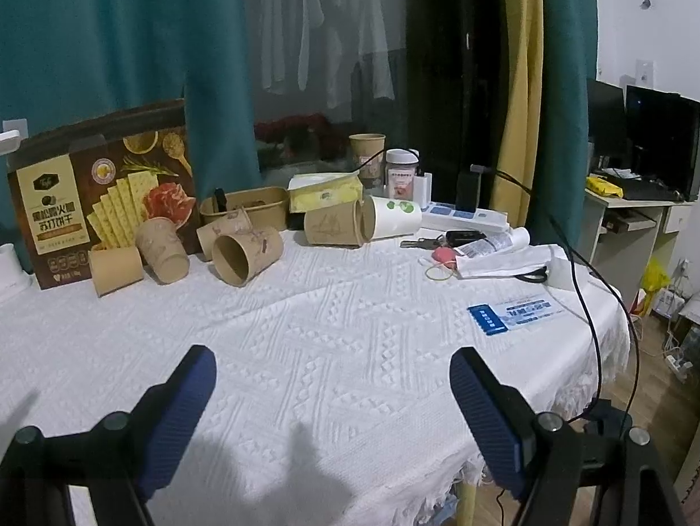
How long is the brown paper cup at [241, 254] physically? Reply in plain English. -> The estimate for the length of the brown paper cup at [241, 254] is 4.0 in.
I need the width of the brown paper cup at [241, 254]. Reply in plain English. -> The width of the brown paper cup at [241, 254] is 2.4 in.
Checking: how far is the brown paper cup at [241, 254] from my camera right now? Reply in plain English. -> The brown paper cup at [241, 254] sits 19.0 in from the camera.
